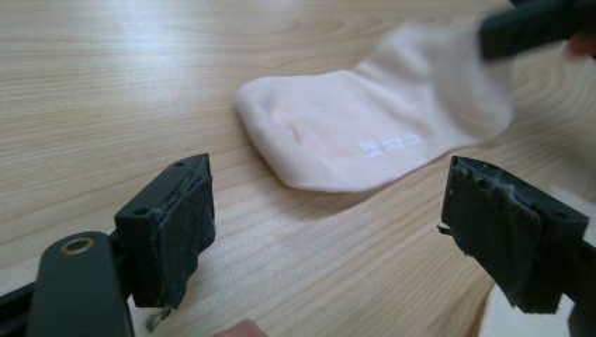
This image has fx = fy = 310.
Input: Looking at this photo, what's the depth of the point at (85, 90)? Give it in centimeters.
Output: 13.6 centimeters
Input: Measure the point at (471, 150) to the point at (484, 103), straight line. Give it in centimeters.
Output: 3.2 centimeters
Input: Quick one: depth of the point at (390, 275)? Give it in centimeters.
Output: 12.7 centimeters
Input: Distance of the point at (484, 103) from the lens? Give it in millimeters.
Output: 195 millimeters
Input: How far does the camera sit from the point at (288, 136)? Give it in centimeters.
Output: 14.1 centimeters
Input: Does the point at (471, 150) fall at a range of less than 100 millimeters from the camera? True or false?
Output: false
